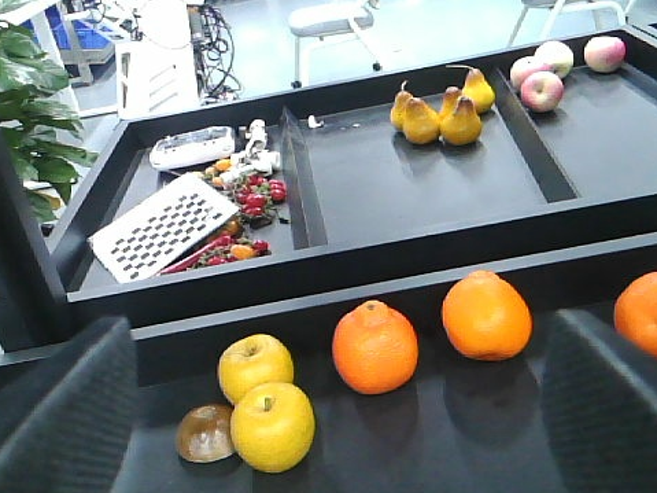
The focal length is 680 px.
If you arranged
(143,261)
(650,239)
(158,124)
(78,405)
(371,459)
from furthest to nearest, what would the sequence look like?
(158,124)
(143,261)
(650,239)
(371,459)
(78,405)

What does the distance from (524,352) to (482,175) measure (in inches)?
18.45

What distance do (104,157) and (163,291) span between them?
1.712 ft

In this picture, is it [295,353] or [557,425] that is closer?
[557,425]

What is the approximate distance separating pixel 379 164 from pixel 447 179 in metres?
0.150

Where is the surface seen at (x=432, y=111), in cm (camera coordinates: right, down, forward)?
(19.6, -25.2, 125.6)

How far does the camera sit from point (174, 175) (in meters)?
1.338

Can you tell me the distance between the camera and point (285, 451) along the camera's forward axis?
65.9 cm

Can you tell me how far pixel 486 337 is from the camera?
714 mm

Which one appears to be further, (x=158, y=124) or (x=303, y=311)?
(x=158, y=124)

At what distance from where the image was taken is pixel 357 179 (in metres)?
1.208

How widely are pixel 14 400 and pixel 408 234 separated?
2.676 feet

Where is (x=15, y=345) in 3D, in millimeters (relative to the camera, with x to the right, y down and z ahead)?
(-370, 116, 835)

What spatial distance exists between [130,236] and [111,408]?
1.054 m

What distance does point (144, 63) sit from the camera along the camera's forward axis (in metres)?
3.151

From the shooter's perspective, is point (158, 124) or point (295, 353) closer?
point (295, 353)

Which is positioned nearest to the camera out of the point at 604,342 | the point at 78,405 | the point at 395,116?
the point at 78,405

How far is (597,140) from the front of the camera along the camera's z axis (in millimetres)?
1164

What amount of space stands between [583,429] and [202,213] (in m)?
1.033

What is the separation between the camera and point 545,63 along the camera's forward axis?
4.390 ft

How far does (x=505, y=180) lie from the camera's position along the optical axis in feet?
3.629

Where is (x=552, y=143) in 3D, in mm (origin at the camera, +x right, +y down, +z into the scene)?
(396, -182, 1190)

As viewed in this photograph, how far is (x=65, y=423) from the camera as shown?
8.4 centimetres
